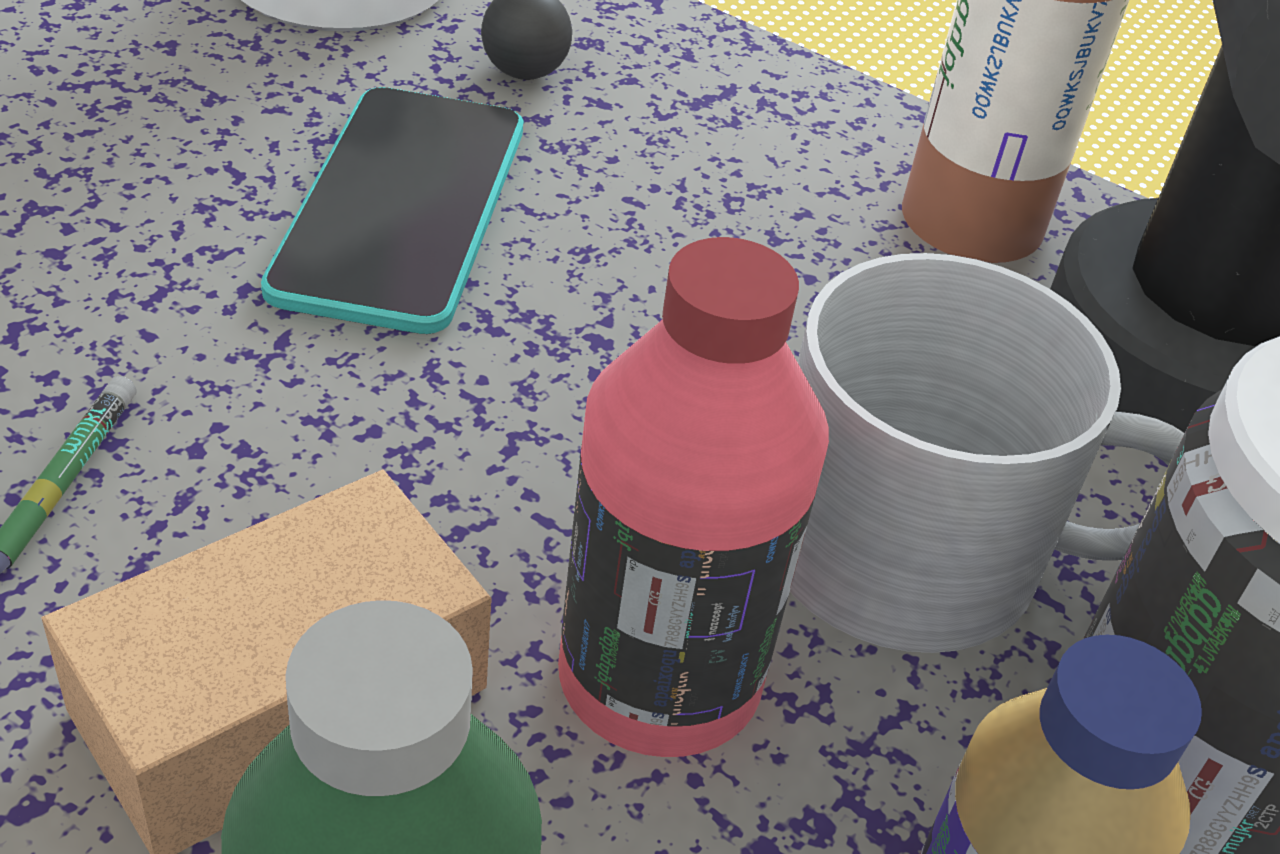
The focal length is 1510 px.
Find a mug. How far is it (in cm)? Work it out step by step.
Pixel: (967, 387)
Opposite edges: (982, 642), (994, 265)
Apparent size = sqrt((994 - 982)^2 + (642 - 265)^2) = 377 px
Real size ≈ 11.6 cm
Depth = focal length * real size / apparent size = 1510 * 11.6 / 377 = 46.5 cm
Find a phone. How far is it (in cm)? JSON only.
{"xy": [396, 212], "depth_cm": 57.8}
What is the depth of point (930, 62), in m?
2.24
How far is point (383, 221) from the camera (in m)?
0.57
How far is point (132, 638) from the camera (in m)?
0.38
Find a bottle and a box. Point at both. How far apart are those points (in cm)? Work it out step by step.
Bottle: pixel (691, 508), depth ≈ 35.4 cm
Box: pixel (227, 640), depth ≈ 38.6 cm
Difference across the image ≈ 12.3 cm
Depth difference = 38.6 - 35.4 = 3.2 cm
Distance = sqrt(difference across the image^2 + depth difference^2) = sqrt(12.3^2 + 3.2^2) = 12.7 cm
